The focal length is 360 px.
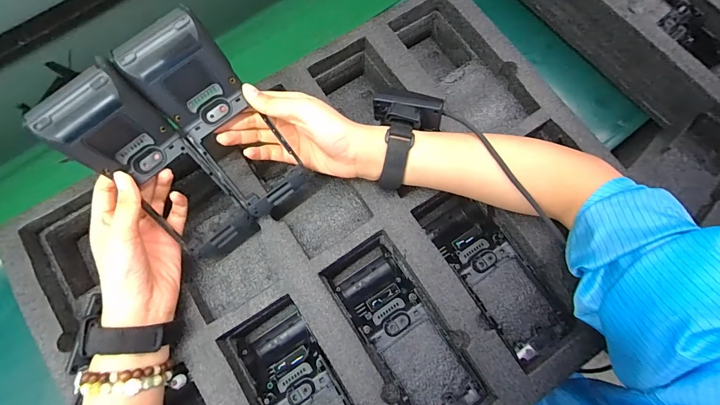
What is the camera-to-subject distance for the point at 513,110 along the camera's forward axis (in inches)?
17.14

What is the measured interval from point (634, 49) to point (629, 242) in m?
0.314

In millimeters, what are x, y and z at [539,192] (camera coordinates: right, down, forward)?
(169, -10, 337)

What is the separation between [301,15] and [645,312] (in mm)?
539

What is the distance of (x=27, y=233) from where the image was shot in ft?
1.217

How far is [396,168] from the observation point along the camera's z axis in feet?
1.134

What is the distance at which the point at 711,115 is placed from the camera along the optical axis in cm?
52.6

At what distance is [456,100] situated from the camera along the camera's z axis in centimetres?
43.5

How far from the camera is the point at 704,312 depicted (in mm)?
230

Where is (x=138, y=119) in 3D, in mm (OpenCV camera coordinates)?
(-185, -69, 298)

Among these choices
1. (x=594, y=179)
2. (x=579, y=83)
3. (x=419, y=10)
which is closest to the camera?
(x=594, y=179)

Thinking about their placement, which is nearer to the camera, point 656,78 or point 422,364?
point 422,364

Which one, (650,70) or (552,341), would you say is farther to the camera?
(650,70)

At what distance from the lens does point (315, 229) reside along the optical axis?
0.397 meters

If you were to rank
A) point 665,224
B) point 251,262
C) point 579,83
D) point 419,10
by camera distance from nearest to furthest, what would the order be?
point 665,224 < point 251,262 < point 419,10 < point 579,83

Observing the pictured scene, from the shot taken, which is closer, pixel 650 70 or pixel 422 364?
pixel 422 364

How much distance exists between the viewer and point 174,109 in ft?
1.033

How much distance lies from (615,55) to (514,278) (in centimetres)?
34.3

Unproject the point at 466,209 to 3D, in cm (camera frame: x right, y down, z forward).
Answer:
(13.4, 0.8, 45.0)

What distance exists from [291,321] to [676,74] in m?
0.550

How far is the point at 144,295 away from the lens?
0.998 ft

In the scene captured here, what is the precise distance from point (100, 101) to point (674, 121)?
64.8 centimetres

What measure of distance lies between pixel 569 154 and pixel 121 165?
41.2 cm
